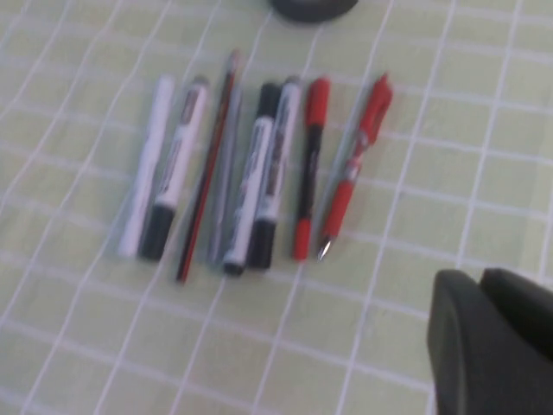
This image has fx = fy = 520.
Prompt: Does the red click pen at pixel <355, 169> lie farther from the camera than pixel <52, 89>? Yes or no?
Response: no

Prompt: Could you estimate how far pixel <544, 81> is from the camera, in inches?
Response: It's about 14.8 in away.

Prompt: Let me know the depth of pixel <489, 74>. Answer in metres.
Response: 0.385 m, roughly.

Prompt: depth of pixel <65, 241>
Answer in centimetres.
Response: Estimated at 38.5 cm.

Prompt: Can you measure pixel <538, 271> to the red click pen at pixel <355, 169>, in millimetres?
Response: The distance is about 129 mm.

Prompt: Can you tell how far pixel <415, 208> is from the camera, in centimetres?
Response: Around 35.2 cm.

